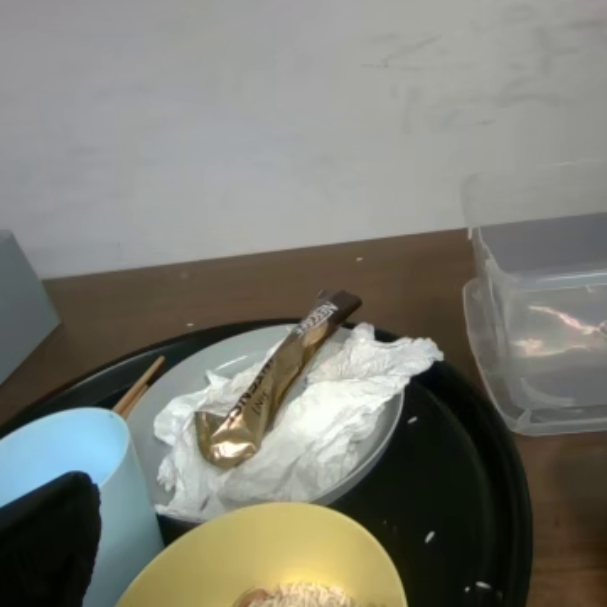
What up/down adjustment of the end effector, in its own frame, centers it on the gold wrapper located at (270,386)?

11.6 cm down

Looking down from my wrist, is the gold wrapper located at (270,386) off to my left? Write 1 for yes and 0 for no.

1

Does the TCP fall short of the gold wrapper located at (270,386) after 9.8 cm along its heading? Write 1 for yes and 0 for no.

1

